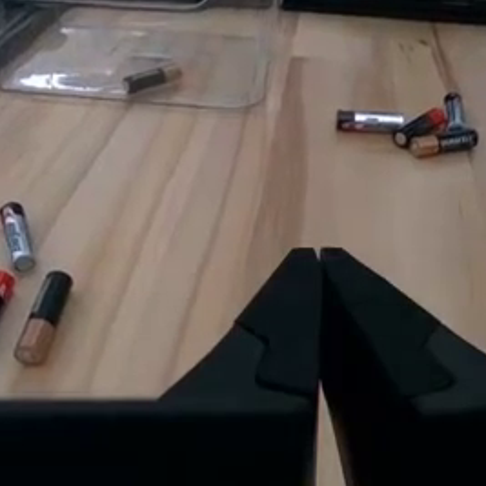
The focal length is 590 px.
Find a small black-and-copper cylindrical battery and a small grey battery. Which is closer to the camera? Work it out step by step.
Small black-and-copper cylindrical battery: at (33, 343), depth ≈ 26.3 cm
Small grey battery: at (13, 222), depth ≈ 32.7 cm
Depths: 26.3 < 32.7
Closer: small black-and-copper cylindrical battery
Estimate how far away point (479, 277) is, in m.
0.318
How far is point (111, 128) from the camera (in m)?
0.435
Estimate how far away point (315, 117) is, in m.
0.455
